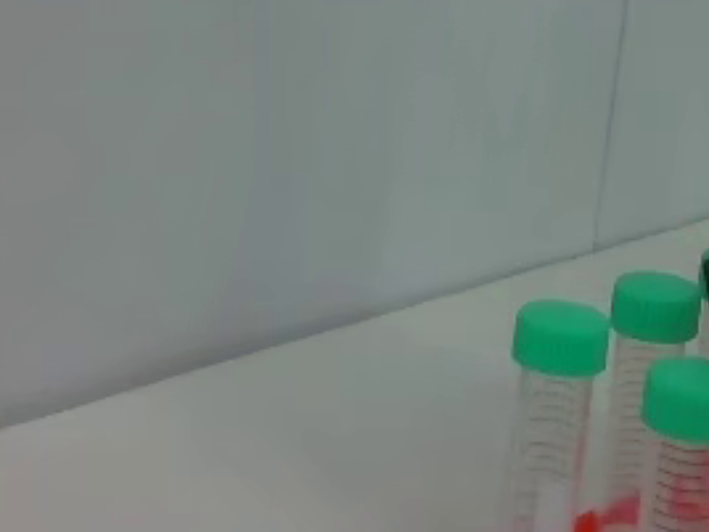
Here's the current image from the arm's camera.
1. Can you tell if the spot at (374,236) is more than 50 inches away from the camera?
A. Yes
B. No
B
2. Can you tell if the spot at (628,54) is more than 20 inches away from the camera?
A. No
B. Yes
B
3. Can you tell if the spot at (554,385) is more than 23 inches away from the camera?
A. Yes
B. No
B
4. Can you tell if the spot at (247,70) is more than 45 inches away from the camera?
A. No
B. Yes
A
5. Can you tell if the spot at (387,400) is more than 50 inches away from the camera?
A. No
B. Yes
A
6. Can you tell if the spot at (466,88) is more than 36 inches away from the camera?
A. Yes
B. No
B
